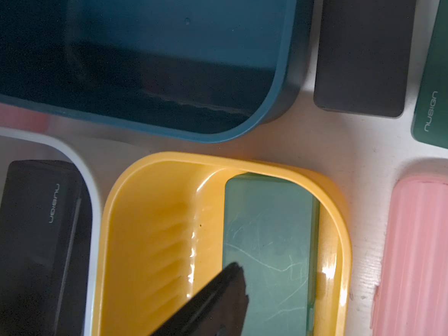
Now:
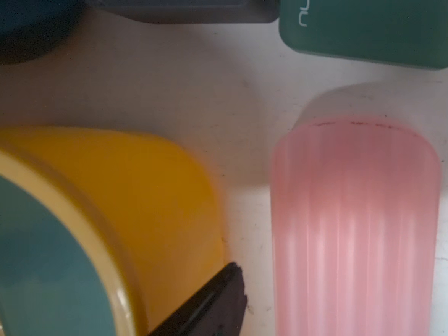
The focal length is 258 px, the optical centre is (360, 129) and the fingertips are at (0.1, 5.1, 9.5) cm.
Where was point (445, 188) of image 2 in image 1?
out of view
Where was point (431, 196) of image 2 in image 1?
out of view
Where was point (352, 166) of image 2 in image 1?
[439, 209]
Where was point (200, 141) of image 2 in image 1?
[341, 179]
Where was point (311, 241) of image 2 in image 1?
[407, 253]
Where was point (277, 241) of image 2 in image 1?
[387, 249]
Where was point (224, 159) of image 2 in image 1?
[353, 193]
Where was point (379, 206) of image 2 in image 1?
out of view
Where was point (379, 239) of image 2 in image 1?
out of view
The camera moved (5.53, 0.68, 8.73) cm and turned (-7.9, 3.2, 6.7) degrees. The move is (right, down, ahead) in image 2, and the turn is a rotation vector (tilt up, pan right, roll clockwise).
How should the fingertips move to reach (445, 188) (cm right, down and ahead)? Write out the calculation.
Match in image 1: out of view, so can't triangulate
Estimated depth ≈ 12.9 cm
Right of the camera ≈ 4.2 cm
Down from the camera ≈ 2.8 cm
From the fingertips = (right, down, depth) - fingertips = (4.2, 2.8, 12.9) - (0.1, 5.1, 9.5) = (4.1, -2.3, 3.4) cm
Between the fingers? no
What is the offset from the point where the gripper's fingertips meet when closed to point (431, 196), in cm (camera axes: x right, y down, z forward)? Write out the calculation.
Match in image 1: out of view, so can't triangulate
Estimated depth ≈ 11.8 cm
Right of the camera ≈ 3.2 cm
Down from the camera ≈ 2.9 cm
From the fingertips = (right, down, depth) - fingertips = (3.2, 2.9, 11.8) - (0.1, 5.1, 9.5) = (3.1, -2.2, 2.3) cm
Between the fingers? no
